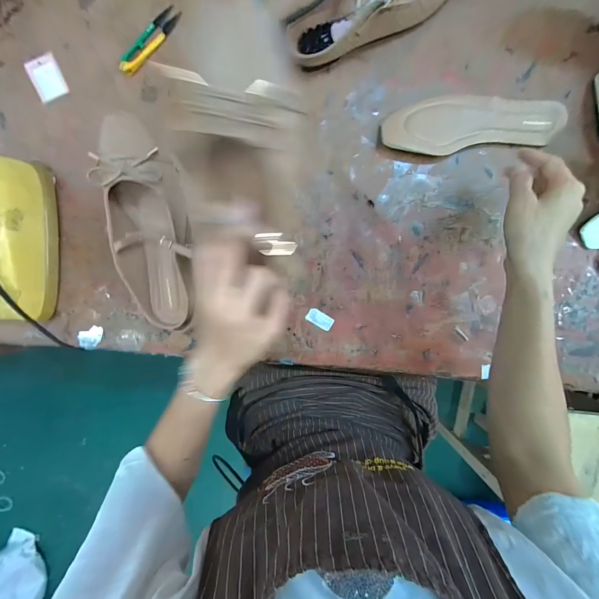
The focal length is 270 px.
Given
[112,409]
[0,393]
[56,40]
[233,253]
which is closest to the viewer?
[233,253]

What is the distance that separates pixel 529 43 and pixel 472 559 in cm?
58.2

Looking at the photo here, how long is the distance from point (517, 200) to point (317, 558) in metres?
0.355

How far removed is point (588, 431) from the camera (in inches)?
26.19

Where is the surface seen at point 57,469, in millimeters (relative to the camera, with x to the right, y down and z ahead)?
(-1121, 787, 1267)

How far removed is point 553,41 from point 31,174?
2.297 ft

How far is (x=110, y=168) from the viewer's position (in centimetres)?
29.0

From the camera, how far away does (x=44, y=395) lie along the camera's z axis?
46.70 inches

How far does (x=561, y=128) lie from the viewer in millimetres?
371

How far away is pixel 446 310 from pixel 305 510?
32.8 cm

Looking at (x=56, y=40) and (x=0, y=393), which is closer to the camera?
(x=56, y=40)

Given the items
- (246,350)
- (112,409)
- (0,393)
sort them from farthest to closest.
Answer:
1. (112,409)
2. (0,393)
3. (246,350)

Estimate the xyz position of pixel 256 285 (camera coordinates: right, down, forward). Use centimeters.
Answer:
(-3.7, -1.1, 23.3)

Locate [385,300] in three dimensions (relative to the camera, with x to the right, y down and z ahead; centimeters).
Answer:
(12.7, 0.1, 40.2)

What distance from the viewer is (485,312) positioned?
40.7cm

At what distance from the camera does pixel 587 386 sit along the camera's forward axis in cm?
41.8

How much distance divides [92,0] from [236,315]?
46.2cm

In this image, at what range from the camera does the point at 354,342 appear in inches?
16.17

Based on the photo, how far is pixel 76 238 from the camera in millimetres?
395

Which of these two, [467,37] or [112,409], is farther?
[112,409]

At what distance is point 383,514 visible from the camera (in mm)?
206

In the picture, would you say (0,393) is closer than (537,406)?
No

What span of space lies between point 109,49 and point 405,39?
1.264 feet
